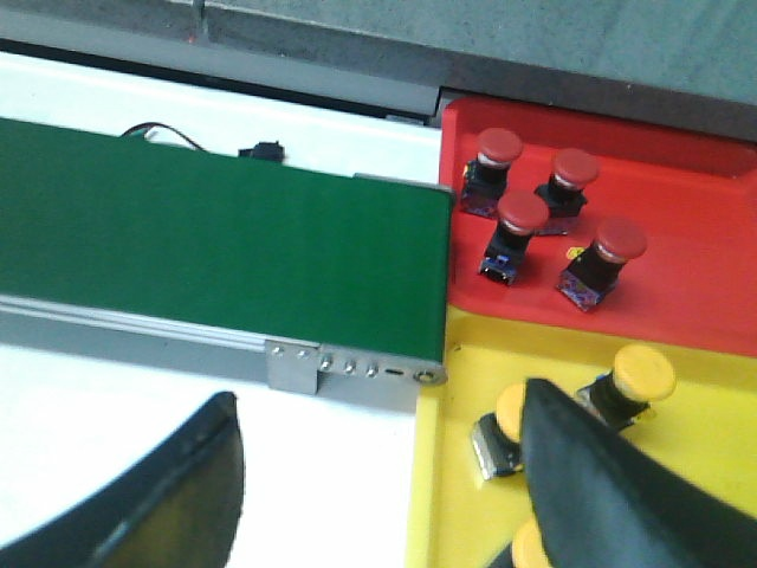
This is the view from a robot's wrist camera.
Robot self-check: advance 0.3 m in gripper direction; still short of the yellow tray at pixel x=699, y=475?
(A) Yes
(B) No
B

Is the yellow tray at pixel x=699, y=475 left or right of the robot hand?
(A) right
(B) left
A

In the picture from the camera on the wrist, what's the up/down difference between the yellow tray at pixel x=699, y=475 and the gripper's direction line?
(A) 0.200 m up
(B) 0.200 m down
B

